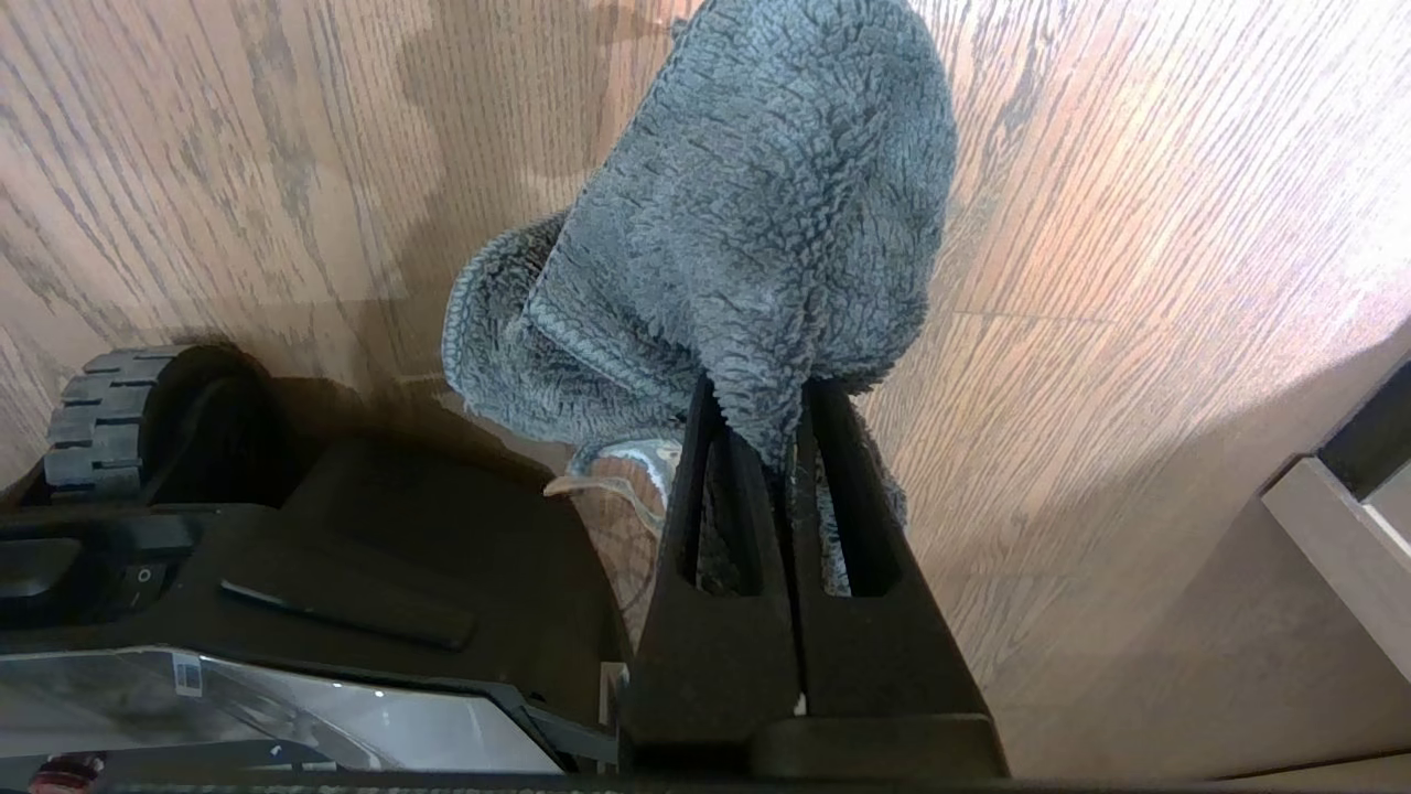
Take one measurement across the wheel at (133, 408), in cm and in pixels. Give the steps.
True span ≈ 7.3 cm
Edge pixels: (95, 359), (172, 457)
Span in the image = sqrt((172 - 95)^2 + (457 - 359)^2) = 125 px
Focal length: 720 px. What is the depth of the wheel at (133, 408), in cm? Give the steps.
Distance = focal length * true span / span in the image = 720 * 7.3 / 125 = 42.0 cm
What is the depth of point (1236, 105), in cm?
40.2
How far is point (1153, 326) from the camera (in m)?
0.506
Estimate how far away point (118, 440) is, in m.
0.397
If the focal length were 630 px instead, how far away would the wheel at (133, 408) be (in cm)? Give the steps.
Distance = focal length * true span / span in the image = 630 * 7.3 / 125 = 36.8 cm
